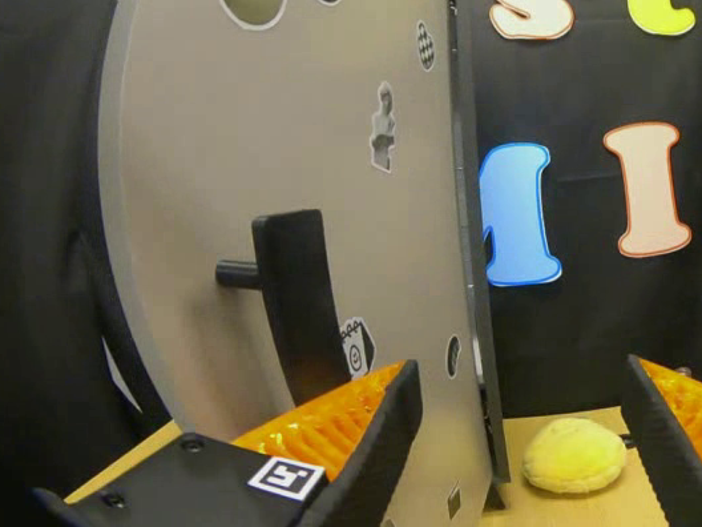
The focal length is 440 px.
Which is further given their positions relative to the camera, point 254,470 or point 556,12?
point 556,12

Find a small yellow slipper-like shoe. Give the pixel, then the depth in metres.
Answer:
[575,454], 0.551 metres

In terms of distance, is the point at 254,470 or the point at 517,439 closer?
the point at 254,470

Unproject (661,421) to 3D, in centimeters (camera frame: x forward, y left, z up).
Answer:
(9.0, -7.7, -5.5)

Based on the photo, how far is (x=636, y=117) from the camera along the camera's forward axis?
697 mm

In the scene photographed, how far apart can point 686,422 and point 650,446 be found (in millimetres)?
18

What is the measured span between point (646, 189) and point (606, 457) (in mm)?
607

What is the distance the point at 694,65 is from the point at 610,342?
73.9cm

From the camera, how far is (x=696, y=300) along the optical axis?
709 millimetres

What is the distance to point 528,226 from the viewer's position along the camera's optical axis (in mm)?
799

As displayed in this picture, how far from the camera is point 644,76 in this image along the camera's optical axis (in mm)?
672

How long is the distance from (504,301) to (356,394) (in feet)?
2.532

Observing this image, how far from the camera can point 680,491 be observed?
0.227ft

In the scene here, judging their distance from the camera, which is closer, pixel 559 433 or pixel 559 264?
pixel 559 433

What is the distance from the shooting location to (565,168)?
0.768 m

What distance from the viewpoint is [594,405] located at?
819 mm

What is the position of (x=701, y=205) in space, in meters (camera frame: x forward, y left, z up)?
(0.673, -0.705, 0.118)

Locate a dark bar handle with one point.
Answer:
(299, 305)

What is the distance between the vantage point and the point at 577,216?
775 millimetres
